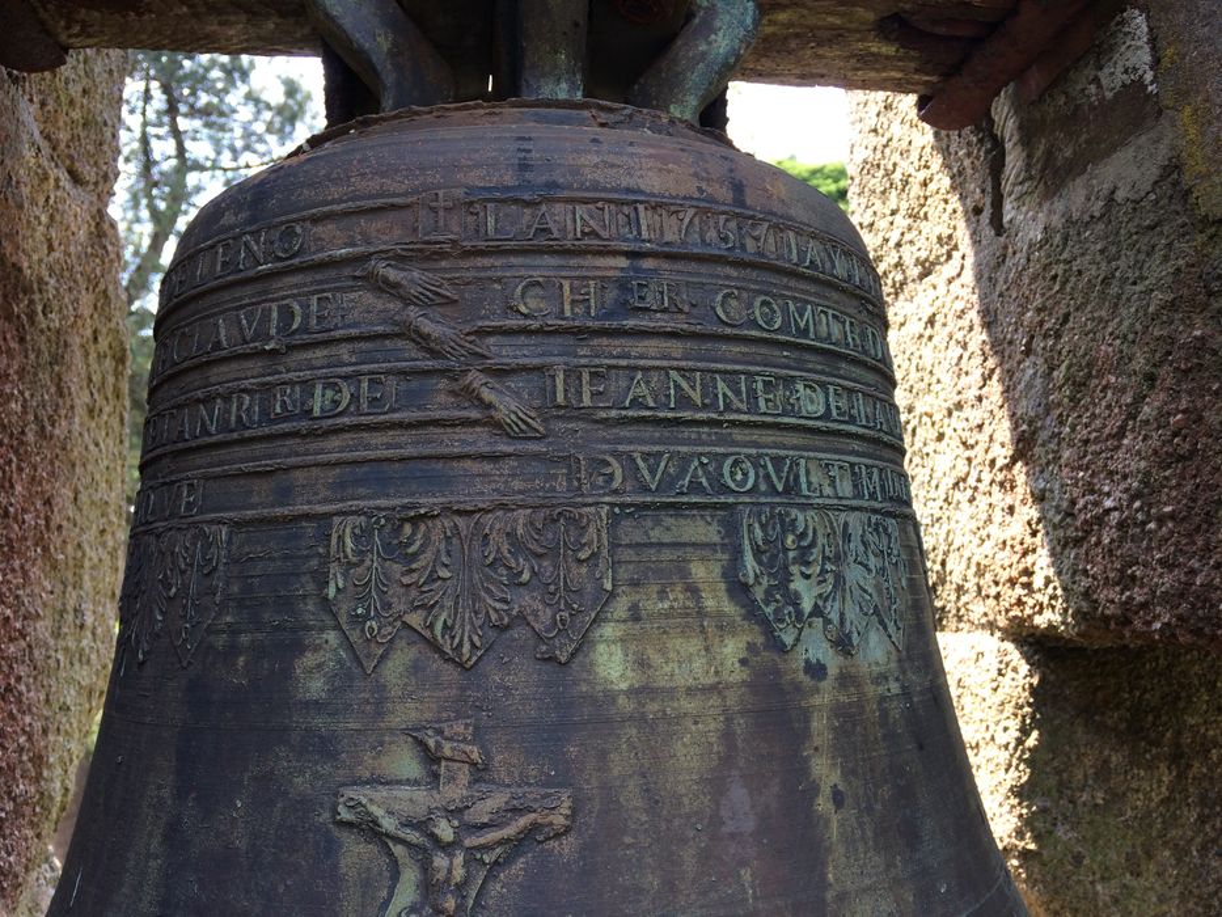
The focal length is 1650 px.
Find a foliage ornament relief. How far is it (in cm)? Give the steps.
Location: (469, 578)
Endpoints: (328, 586), (611, 570)
Apparent size = √((611 - 328)² + (586 - 570)²) = 283 px
Real size ≈ 13.0 cm
Distance = focal length × real size / apparent size = 1650 × 13.0 / 283 = 75.8 cm
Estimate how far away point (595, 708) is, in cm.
74.0
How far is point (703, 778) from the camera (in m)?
0.741
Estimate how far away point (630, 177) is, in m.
0.817
